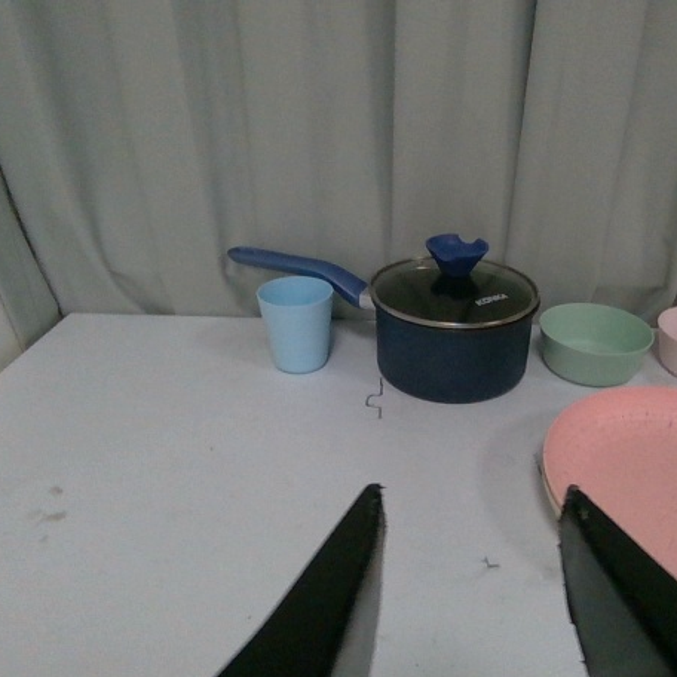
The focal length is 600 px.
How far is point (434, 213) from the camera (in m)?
0.63
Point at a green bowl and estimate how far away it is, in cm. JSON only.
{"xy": [579, 334], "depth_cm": 67.8}
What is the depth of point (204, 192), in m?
0.62
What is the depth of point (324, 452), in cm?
51.1
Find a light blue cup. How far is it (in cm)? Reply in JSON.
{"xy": [293, 303], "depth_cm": 62.9}
